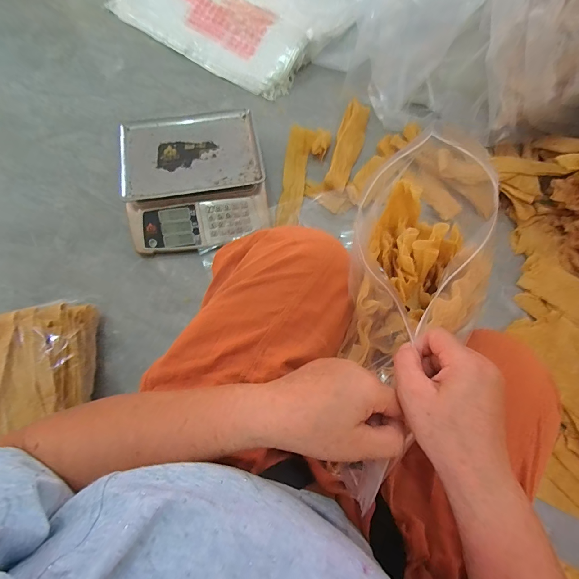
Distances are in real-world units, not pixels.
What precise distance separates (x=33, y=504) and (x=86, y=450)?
0.055 metres

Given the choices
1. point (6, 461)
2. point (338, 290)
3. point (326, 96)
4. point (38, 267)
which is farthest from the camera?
point (326, 96)

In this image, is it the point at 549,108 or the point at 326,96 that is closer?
the point at 549,108

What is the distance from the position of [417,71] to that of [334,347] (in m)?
0.933

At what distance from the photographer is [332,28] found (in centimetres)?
104.7

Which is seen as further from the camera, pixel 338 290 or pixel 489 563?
pixel 338 290

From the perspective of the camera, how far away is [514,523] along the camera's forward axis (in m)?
0.204

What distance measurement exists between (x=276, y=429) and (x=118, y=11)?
4.804 ft

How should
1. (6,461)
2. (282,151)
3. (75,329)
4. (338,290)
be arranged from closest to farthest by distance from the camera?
(6,461) → (338,290) → (75,329) → (282,151)

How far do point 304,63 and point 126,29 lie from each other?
59.8 centimetres

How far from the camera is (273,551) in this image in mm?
190

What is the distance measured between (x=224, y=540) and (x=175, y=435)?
81mm

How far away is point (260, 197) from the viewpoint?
81.5 centimetres

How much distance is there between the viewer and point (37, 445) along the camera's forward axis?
0.812 ft

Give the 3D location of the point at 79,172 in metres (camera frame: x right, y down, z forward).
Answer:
(-0.585, -0.325, 0.908)

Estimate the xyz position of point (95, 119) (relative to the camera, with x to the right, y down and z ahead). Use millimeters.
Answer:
(-585, -511, 984)

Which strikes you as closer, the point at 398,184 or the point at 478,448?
the point at 478,448

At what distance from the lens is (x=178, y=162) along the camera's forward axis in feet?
2.636

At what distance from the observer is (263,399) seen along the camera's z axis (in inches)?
9.47

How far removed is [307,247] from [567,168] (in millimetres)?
778

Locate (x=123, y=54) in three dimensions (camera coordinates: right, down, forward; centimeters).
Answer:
(-54.2, -76.4, 106.2)

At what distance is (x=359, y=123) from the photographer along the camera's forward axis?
3.101ft

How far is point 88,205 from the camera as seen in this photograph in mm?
862
